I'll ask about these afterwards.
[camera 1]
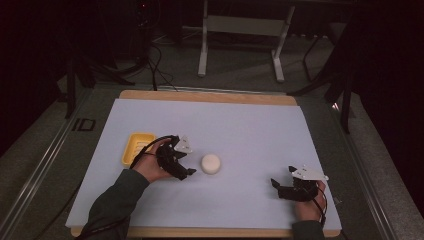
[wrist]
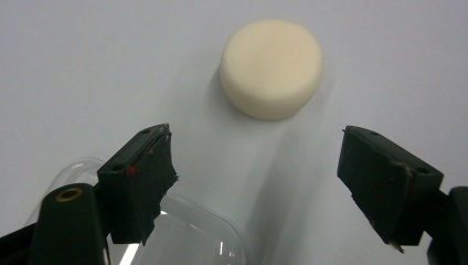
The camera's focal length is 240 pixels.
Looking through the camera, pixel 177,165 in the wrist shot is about 0.172 meters away.
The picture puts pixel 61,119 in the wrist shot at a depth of 0.196 meters.
